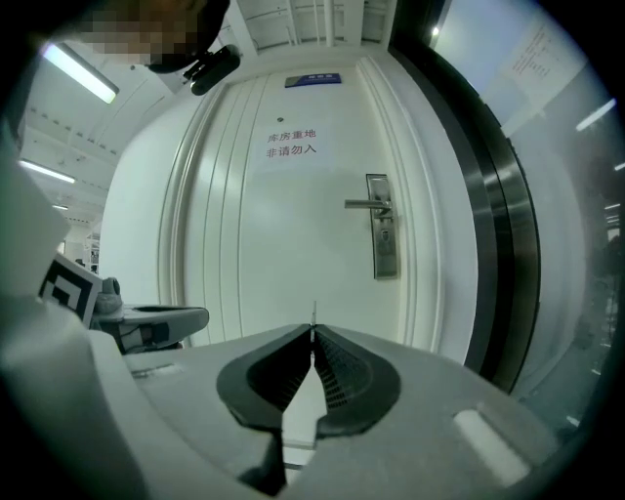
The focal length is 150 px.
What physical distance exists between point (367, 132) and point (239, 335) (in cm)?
86.1

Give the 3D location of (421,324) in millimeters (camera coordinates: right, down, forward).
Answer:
(314, 215, 341)

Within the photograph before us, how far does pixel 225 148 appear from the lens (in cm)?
49.4

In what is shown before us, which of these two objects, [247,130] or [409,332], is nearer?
[409,332]

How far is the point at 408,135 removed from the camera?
0.375 m

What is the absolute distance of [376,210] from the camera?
407 mm

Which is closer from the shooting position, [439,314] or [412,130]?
[439,314]

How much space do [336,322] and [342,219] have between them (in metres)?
0.308

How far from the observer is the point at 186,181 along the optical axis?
47.2 centimetres

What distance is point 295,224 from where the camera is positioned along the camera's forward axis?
0.440 m

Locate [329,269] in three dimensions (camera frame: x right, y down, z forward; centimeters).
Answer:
(4.9, 5.4, 42.0)

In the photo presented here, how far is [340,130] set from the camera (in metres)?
0.454

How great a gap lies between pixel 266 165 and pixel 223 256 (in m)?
0.352

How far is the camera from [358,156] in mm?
439

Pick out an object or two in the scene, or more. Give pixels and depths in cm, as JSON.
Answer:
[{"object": "printed sign", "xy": [290, 144], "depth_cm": 46.6}, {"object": "lock plate", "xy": [382, 229], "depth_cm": 40.8}]

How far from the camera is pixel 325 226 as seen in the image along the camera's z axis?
43.2 centimetres

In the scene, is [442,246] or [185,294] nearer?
[442,246]

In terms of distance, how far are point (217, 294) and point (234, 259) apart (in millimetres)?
145
